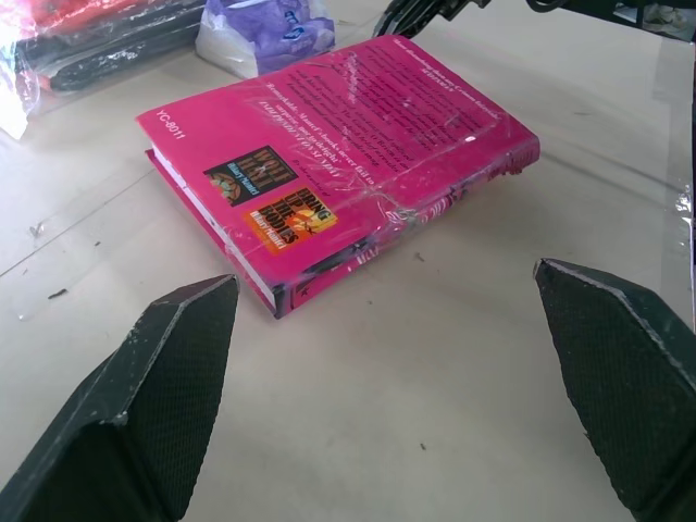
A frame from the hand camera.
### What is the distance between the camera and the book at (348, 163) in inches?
Around 9 inches

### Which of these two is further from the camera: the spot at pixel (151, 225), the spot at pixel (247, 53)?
The spot at pixel (247, 53)

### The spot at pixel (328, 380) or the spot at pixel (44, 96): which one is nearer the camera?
The spot at pixel (328, 380)

